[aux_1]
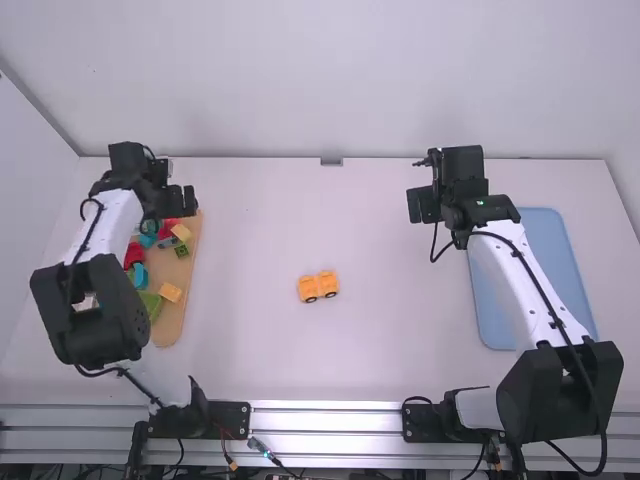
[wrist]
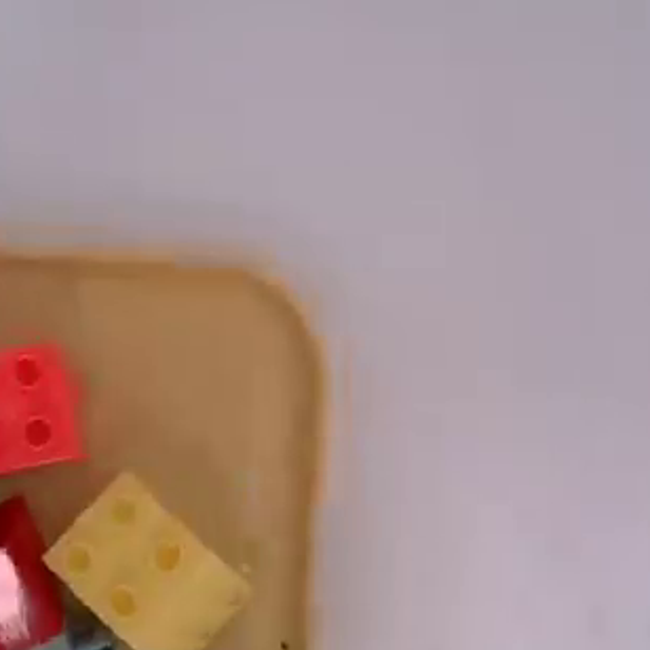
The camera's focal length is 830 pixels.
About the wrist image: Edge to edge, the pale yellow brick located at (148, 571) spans 33 millimeters.
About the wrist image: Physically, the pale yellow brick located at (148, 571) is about 50 millimeters in length.
